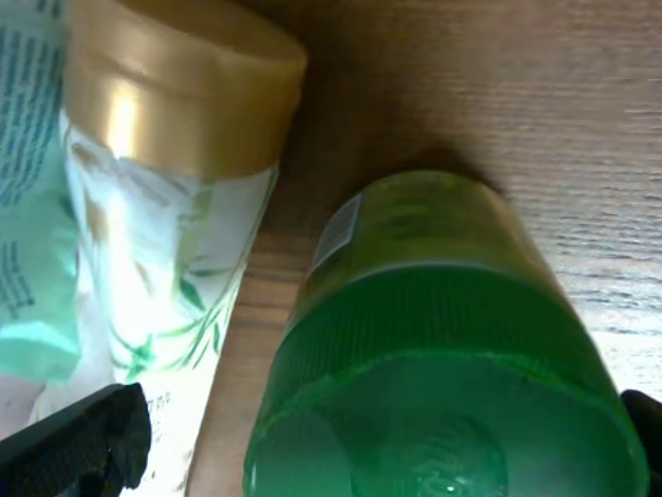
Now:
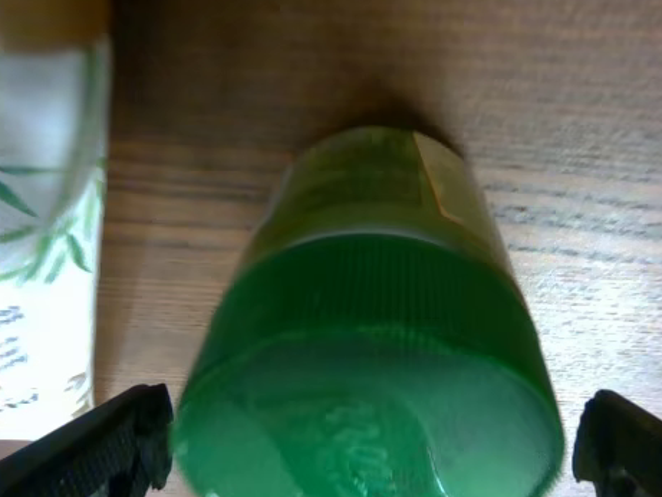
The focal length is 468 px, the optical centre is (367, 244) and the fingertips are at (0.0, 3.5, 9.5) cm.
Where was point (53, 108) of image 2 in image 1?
[239, 220]
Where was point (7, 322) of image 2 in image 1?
[158, 407]
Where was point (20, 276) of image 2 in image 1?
[180, 363]
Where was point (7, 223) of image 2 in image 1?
[185, 318]
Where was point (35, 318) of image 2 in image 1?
[175, 402]
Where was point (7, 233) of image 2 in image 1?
[182, 327]
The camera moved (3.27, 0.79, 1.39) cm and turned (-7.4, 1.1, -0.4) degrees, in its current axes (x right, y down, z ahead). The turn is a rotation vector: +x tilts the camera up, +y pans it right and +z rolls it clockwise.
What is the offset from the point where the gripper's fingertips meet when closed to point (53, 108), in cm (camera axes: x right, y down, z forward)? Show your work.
In image 1: (239, 220)
Lens distortion: small
Without the rotation = (239, 220) rotated by (7.4, -1.1, 0.4) degrees = (228, 157)
Shift in x = 228 − 53 = 175 px
Pixels from centre = 228 − 367 = -139 px
Depth = (focal length × move right − pixels from centre × move ahead) ÷ shift = (468 × 3.27 − (-139) × 1.39) ÷ 175 = (1530.36 − (-193.21)) ÷ 175 = 1723.57 ÷ 175 = 9.8 cm
Right of the camera = (x − centre x) × depth ÷ focal length = (53 − 367) × 9.8 ÷ 468 = -6.6 cm
Down from the camera = (y − centre y) × depth ÷ focal length = (108 − 244) × 9.8 ÷ 468 = -2.8 cm
From the fingertips = (right, down, depth) − fingertips = (-6.6, -2.8, 9.8) − (0.0, 3.5, 9.5) = (-6.6, -6.3, 0.3) cm
Between the fingers? no
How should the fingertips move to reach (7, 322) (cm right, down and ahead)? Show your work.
In image 1: (158, 407)
Lens distortion: small
Without the rotation = (158, 407) rotated by (7.4, -1.1, 0.4) degrees = (154, 341)
Shift in x = 154 − 7 = 147 px
Pixels from centre = 154 − 367 = -213 px
Depth = (focal length × move right − pixels from centre × move ahead) ÷ shift = (468 × 3.27 − (-213) × 1.39) ÷ 147 = (1530.36 − (-296.07)) ÷ 147 = 1826.43 ÷ 147 = 12.4 cm
Right of the camera ≈ -9.7 cm
Down from the camera ≈ 2.1 cm
From the fingertips = (right, down, depth) − fingertips = (-9.7, 2.1, 12.4) − (0.0, 3.5, 9.5) = (-9.7, -1.4, 2.9) cm
Between the fingers? no
